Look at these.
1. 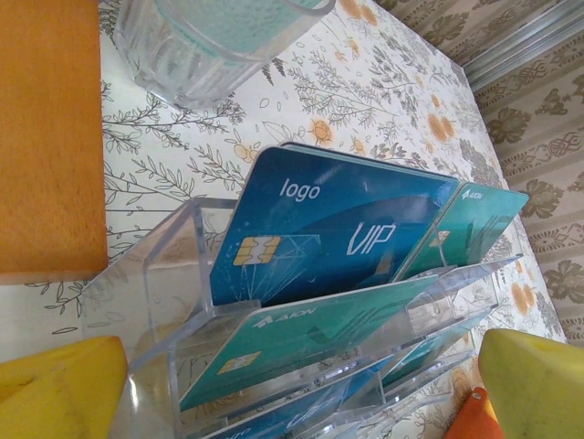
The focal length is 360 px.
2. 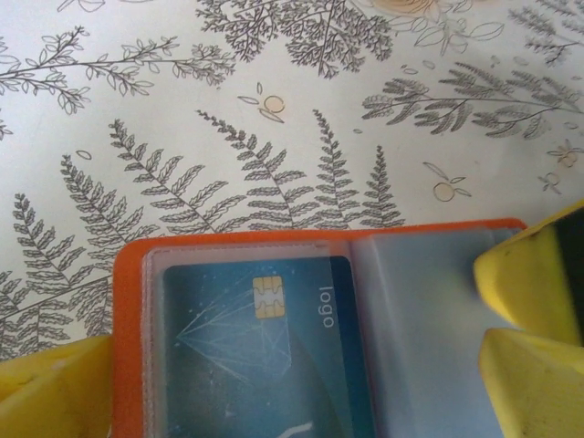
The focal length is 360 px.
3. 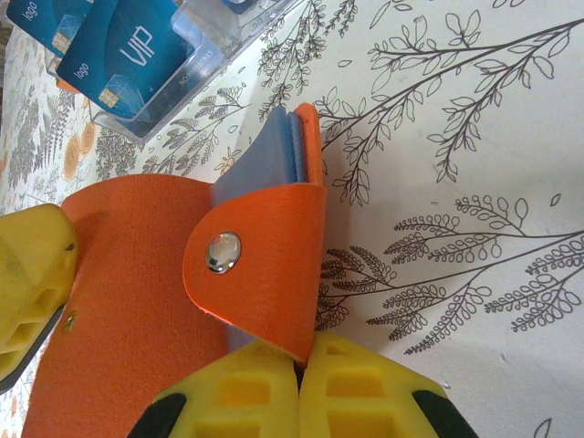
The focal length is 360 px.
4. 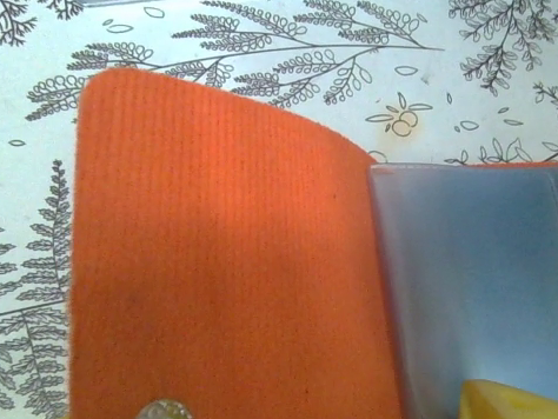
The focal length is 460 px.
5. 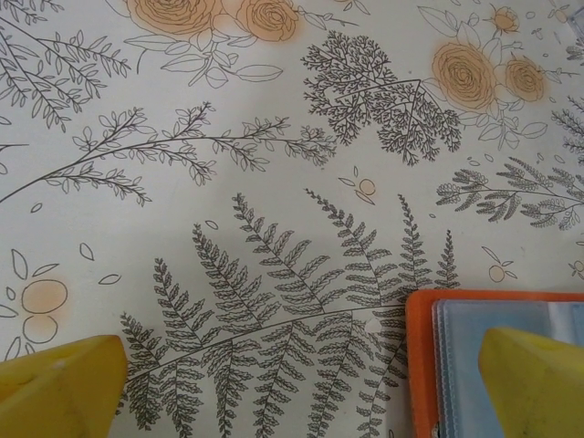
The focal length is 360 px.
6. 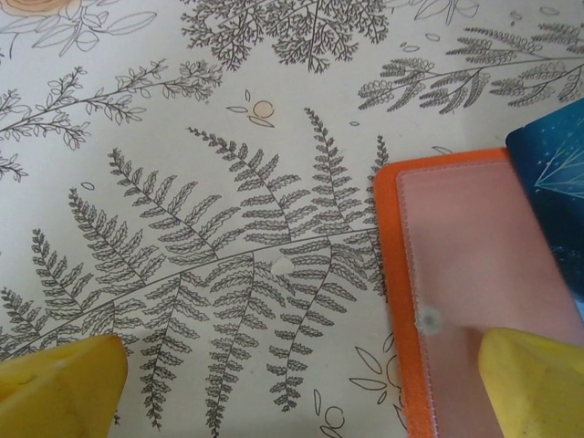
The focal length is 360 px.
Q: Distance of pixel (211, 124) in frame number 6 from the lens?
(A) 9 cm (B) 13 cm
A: B
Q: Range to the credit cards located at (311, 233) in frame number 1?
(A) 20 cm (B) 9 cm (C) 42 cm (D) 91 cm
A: B
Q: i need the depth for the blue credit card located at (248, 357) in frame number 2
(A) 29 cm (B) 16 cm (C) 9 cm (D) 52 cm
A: C
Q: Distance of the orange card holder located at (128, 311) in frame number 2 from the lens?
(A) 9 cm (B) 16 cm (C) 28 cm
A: A
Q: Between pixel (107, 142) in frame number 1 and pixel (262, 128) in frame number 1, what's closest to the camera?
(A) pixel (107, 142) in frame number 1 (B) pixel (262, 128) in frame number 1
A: A
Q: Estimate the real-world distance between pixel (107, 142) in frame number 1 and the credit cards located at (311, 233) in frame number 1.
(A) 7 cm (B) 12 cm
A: B
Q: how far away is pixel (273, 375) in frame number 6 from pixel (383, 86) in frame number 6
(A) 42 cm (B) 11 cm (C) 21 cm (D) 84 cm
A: B
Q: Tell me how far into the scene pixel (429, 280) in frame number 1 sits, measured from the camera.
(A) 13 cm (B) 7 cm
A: A
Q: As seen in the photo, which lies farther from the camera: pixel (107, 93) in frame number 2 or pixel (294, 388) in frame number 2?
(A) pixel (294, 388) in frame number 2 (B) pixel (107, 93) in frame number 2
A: B
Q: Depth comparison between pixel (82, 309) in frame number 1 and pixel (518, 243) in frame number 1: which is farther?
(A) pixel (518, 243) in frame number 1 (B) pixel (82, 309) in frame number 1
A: A
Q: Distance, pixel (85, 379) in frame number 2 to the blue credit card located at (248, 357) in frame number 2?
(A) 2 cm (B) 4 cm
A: B
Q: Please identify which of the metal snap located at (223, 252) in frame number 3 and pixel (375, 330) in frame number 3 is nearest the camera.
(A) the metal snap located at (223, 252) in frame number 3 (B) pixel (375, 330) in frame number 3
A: A
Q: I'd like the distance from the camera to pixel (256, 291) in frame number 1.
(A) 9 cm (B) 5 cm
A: A
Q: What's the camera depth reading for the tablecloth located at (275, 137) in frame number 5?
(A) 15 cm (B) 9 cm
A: A
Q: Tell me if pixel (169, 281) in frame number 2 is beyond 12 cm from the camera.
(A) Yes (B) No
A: B
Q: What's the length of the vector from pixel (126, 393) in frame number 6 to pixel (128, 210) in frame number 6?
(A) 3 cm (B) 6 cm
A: B
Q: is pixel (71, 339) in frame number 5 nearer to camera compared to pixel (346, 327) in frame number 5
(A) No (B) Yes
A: B
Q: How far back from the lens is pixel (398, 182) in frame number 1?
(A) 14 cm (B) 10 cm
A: B
